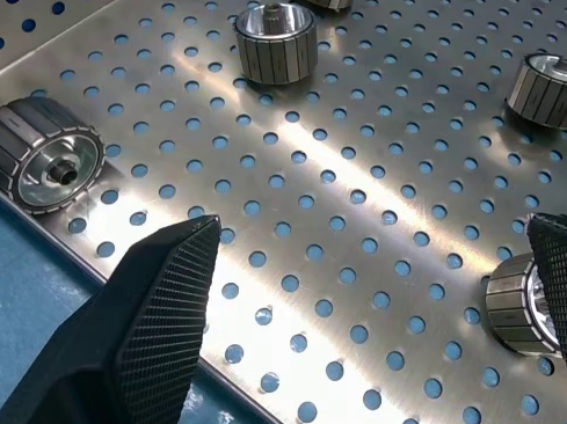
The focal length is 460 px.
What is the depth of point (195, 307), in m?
0.087
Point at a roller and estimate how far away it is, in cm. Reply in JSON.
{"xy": [525, 305], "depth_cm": 15.0}
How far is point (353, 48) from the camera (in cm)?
23.8
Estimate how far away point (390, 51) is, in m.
0.240
